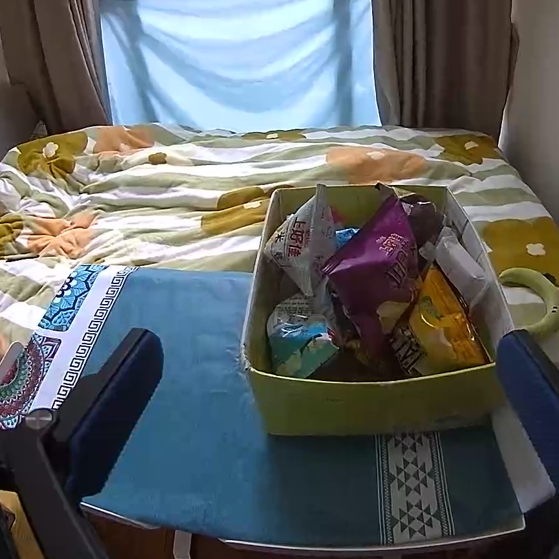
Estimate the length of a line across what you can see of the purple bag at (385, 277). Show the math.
Real span ~ 8.2 cm
Edges: (341, 303), (417, 260)
Span in the image = sqrt((417 - 341)**2 + (303 - 260)**2) = 87 px
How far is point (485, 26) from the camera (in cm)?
131.9
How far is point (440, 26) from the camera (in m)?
1.34
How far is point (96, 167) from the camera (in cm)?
121.2
